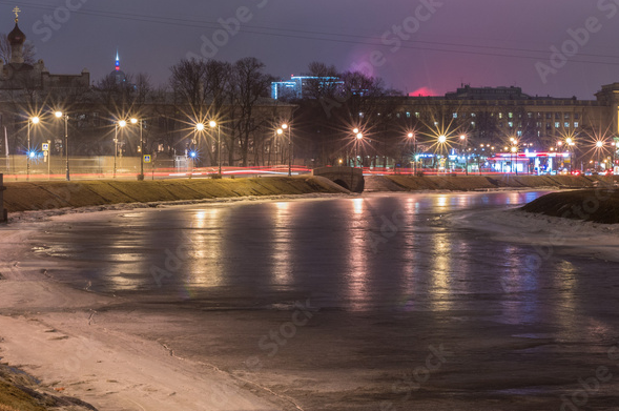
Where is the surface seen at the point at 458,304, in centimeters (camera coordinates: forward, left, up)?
(2489, -360, -239)

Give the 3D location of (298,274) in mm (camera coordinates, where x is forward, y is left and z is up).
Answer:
(31502, 321, -2122)

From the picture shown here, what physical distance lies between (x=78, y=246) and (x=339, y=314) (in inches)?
814

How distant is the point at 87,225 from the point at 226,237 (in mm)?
10951

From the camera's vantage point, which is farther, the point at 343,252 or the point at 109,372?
the point at 343,252

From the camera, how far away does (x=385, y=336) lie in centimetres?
2006

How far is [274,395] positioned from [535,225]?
41896mm

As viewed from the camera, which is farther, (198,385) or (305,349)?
(305,349)

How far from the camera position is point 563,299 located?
85.0 ft

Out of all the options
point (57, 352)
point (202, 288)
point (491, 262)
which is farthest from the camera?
point (491, 262)

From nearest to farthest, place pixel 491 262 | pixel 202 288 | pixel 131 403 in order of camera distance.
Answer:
pixel 131 403
pixel 202 288
pixel 491 262

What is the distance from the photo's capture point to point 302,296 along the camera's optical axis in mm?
26155

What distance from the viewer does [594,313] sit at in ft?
76.5

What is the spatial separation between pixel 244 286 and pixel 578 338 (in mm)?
10991

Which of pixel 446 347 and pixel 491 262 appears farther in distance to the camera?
pixel 491 262

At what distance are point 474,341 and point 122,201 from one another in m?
61.0

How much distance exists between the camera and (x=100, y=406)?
14.2 meters

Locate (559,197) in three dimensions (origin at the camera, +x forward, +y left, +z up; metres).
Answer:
(62.29, -15.09, 0.50)

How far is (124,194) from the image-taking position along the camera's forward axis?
7944 cm

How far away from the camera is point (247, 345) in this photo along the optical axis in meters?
19.1

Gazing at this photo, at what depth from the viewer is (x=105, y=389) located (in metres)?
15.2

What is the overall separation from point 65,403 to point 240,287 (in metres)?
14.5

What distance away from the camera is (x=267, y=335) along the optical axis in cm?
2006
